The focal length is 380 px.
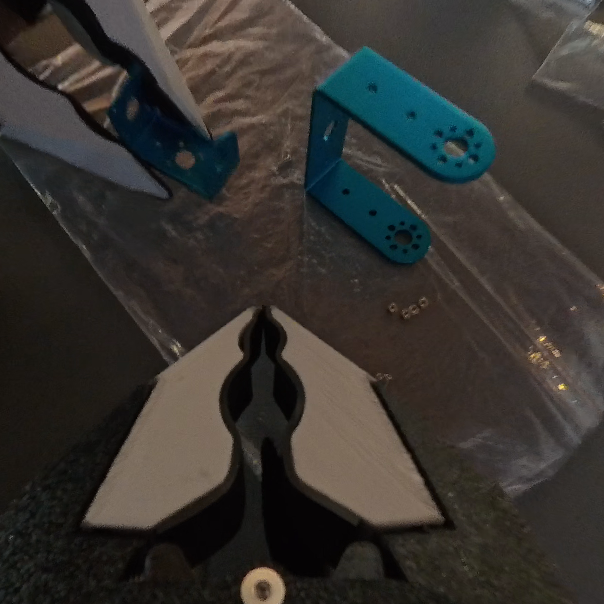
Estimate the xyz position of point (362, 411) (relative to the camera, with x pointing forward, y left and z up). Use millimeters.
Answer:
(86, -13, -26)

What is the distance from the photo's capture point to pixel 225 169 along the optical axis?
163 mm

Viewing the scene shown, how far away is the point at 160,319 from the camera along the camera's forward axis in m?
0.168

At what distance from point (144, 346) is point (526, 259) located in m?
0.179

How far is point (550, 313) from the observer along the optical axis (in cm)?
18.1

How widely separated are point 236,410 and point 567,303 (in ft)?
0.530

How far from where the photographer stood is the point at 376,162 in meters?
0.205

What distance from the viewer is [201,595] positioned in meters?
0.045

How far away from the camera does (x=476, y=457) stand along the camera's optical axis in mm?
156

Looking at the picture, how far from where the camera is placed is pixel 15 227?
18.0 cm

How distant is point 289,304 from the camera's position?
175 millimetres

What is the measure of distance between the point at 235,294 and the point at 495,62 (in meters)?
0.189

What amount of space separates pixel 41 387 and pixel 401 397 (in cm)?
15.7

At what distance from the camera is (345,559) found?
0.179 ft

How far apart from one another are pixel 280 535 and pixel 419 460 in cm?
9.5

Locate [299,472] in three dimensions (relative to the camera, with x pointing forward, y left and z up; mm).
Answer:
(69, 1, -33)

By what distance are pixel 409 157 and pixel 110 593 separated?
0.140 metres

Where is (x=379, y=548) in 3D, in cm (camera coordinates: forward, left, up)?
(5.8, -1.2, -4.0)
